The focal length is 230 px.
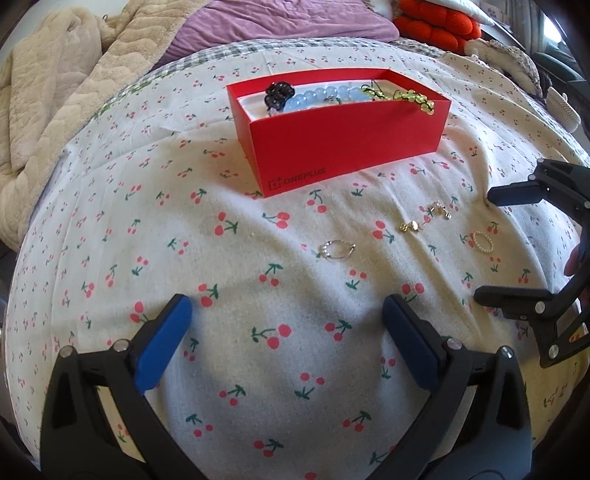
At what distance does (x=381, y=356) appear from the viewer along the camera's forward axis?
8.8 cm

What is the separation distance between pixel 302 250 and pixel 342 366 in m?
0.066

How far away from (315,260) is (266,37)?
621 mm

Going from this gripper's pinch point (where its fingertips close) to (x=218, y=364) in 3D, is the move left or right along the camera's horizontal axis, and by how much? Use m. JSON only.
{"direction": "left", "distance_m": 0.031}

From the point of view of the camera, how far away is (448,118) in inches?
7.90

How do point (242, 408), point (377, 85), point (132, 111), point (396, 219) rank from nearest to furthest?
1. point (242, 408)
2. point (396, 219)
3. point (377, 85)
4. point (132, 111)

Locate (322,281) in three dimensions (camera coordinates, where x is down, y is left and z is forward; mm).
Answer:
(25, -19, 115)

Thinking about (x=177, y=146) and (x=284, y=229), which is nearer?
(x=284, y=229)

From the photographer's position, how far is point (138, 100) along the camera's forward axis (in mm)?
269

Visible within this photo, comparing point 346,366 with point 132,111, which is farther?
point 132,111

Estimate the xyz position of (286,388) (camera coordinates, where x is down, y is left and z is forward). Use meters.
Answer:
(0.068, -0.001, 0.082)

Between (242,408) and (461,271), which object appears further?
(461,271)

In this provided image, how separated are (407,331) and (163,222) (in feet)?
0.507

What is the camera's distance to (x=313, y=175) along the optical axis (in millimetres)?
151

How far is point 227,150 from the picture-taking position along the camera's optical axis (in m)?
0.184

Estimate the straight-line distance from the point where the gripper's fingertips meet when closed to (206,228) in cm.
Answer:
6.2

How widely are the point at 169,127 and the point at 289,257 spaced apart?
21.1 centimetres

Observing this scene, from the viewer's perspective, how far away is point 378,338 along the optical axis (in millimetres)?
94

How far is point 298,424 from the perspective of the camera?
0.071 meters

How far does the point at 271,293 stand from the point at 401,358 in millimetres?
73

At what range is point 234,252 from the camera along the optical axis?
125mm

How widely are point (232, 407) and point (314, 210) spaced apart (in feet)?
0.390

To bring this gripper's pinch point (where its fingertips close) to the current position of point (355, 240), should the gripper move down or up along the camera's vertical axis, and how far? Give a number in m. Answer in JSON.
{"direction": "up", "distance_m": 0.031}

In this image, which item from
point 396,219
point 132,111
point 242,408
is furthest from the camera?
point 132,111

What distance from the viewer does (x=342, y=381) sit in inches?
3.26

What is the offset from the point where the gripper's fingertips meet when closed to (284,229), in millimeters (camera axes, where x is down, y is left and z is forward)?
(-37, 1, 4)

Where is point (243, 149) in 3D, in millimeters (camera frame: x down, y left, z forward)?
(-70, 35, 178)
